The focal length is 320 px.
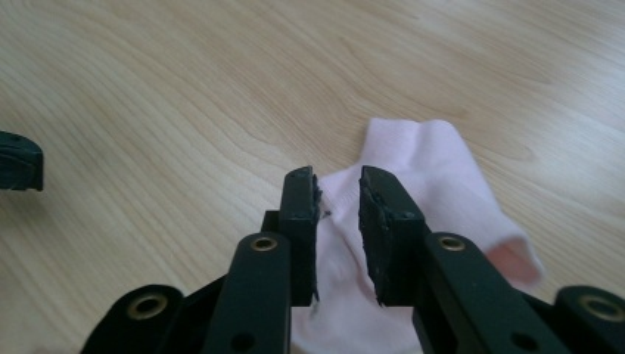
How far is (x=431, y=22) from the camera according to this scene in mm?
232

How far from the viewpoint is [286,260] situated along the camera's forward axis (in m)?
0.064

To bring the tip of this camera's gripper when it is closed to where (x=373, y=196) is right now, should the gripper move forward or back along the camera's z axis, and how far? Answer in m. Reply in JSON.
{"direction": "back", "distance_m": 0.030}

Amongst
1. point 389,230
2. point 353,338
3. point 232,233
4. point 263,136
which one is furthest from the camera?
point 263,136

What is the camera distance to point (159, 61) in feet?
0.689

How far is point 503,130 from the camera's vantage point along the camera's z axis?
18.0 cm

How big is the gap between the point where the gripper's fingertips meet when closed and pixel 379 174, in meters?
0.024

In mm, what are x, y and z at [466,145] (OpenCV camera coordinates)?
(84, -17, 174)

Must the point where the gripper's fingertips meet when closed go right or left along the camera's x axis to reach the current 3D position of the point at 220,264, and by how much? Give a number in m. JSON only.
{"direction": "left", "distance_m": 0.049}

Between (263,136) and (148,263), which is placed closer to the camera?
(148,263)

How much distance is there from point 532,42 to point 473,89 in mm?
72

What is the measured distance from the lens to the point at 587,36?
0.225 metres

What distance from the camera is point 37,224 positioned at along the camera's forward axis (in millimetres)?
150

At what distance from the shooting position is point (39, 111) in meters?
0.187

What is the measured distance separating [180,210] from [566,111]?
223 millimetres

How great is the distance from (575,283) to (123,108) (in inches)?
9.68

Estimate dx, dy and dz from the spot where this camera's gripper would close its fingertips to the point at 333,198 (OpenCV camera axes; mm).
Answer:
(1, 3, 29)

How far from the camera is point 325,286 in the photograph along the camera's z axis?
0.135 metres

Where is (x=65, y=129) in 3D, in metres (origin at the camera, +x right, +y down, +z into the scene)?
(-0.139, -0.027, 0.180)

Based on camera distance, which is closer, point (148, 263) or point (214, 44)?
point (148, 263)

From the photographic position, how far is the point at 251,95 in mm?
194

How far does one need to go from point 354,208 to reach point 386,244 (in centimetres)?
6.3

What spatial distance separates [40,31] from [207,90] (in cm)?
14.1

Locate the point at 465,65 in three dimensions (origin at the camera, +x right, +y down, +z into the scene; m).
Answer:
(0.100, -0.072, 0.208)

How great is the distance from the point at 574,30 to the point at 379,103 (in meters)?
0.165

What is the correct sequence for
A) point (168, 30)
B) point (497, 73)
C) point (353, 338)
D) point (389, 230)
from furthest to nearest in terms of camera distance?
point (168, 30), point (497, 73), point (353, 338), point (389, 230)

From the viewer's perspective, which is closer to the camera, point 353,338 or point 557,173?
point 353,338
